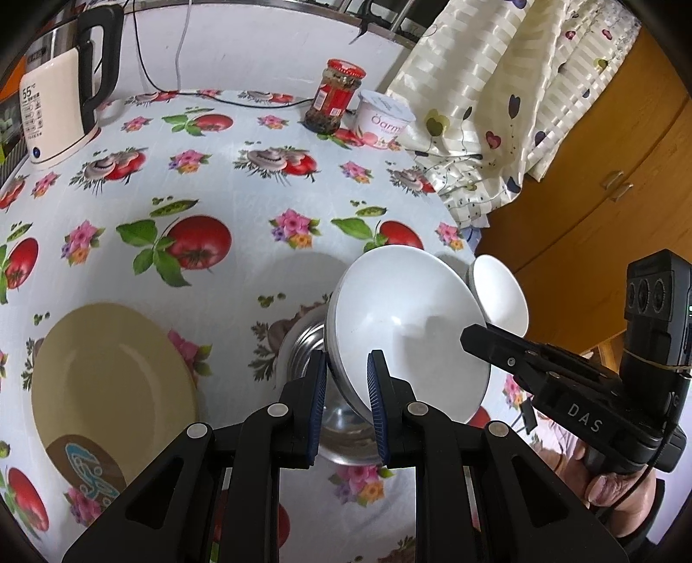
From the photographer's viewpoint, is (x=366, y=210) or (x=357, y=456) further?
(x=366, y=210)

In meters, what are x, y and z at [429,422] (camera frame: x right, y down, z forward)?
(0.025, 0.038, 0.068)

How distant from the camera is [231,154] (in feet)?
0.99

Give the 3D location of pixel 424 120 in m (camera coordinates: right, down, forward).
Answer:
(0.201, -0.424, 0.542)

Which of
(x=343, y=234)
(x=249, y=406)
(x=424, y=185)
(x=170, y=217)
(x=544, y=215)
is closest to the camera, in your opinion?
(x=249, y=406)

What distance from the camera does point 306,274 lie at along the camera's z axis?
259mm

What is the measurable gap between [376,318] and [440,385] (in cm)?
6.1

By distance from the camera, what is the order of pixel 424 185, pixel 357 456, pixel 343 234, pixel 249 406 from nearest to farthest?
pixel 357 456 → pixel 249 406 → pixel 343 234 → pixel 424 185

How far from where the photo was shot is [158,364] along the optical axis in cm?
14.6

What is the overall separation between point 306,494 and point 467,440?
164 millimetres

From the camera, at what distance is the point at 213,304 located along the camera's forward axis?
0.21m

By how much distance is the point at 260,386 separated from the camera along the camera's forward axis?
0.19 meters

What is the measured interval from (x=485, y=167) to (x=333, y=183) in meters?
0.49

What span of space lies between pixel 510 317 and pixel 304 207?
0.30 metres

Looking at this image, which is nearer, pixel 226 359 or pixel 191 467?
pixel 191 467

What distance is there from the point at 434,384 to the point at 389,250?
0.09 meters

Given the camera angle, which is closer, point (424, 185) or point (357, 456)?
point (357, 456)

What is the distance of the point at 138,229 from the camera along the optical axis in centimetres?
20.5

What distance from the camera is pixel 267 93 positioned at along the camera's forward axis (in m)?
0.43

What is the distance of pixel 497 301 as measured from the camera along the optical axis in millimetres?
317

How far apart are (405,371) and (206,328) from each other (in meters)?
0.16

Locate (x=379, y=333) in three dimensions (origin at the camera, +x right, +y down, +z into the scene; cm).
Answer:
(2.2, 2.6, 16.6)

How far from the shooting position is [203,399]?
17.0 cm
